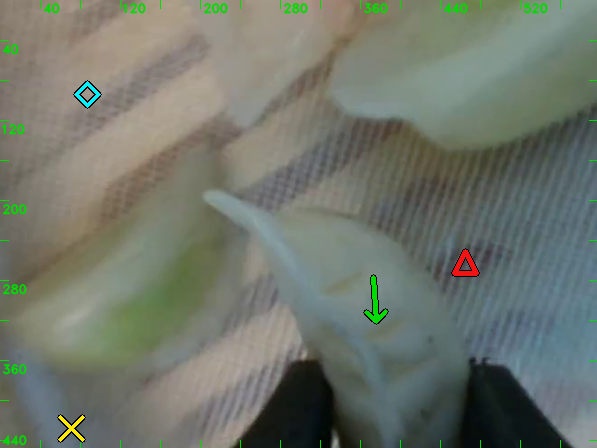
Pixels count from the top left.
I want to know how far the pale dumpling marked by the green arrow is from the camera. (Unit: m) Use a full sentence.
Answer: The estimated depth of the pale dumpling marked by the green arrow from the camera is 0.102 metres.
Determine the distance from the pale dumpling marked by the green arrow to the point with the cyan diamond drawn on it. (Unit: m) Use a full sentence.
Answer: The distance from the pale dumpling marked by the green arrow to the point with the cyan diamond drawn on it is 0.058 metres.
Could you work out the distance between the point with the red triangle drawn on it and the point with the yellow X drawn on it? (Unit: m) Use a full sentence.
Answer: Measured in 3D, the distance from the point with the red triangle drawn on it to the point with the yellow X drawn on it is 0.069 metres.
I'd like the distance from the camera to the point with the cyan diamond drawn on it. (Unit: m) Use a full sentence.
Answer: The camera sees the point with the cyan diamond drawn on it at a depth of 0.128 metres.
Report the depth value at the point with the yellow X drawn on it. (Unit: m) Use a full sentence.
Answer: The z-distance from the camera to the point with the yellow X drawn on it is 0.136 metres.
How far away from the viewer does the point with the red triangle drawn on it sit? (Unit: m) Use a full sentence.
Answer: Relative to the camera, the point with the red triangle drawn on it sits at a depth of 0.120 metres.
